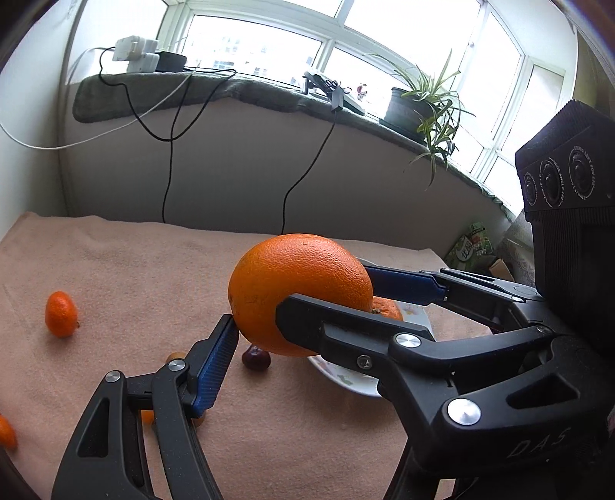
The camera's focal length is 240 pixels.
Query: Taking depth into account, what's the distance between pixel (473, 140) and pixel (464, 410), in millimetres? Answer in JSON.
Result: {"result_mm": 2103}
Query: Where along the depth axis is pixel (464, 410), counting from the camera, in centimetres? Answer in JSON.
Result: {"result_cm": 2.9}
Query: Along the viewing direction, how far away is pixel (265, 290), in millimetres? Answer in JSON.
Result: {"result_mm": 95}
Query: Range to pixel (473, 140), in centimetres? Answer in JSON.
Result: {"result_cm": 135.5}
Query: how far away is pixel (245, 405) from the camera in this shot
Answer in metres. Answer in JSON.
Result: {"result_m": 0.158}
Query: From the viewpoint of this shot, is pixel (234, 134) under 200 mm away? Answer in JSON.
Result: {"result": false}
